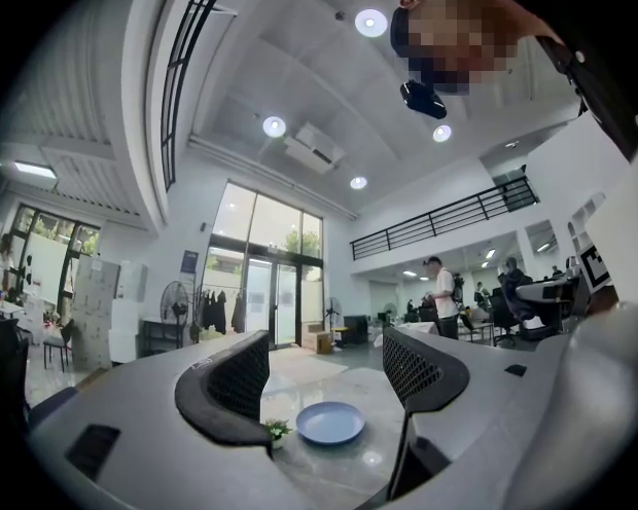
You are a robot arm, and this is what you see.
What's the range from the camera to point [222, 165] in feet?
12.0ft
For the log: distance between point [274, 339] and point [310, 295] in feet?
5.6ft
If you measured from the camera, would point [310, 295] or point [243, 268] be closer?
Point [243, 268]
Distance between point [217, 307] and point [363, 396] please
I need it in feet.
10.3ft
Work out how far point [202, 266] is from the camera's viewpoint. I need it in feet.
9.5ft
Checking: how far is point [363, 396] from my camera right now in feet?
1.9ft
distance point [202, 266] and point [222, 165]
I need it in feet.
9.5ft
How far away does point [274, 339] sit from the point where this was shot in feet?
12.2ft
